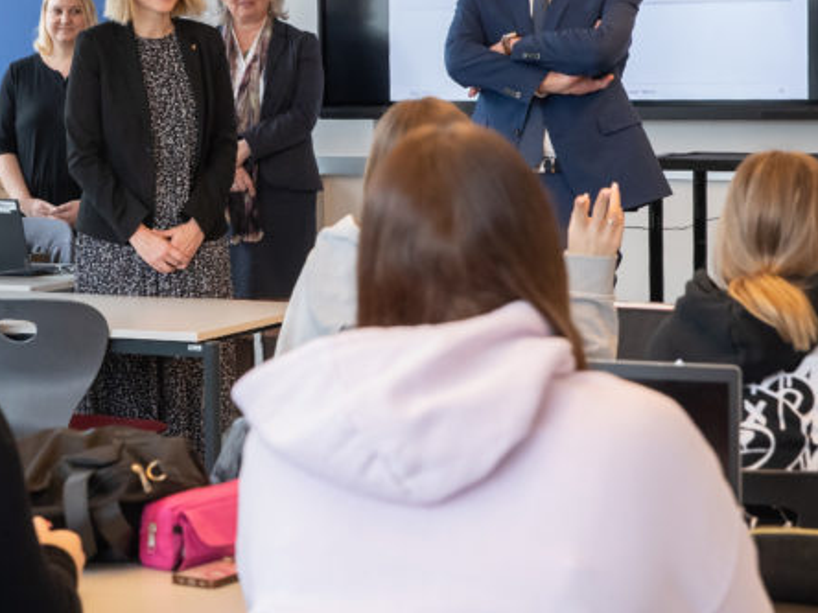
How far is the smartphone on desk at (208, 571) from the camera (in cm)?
205.9
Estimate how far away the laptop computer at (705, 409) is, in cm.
178.6
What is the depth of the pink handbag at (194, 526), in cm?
211.5
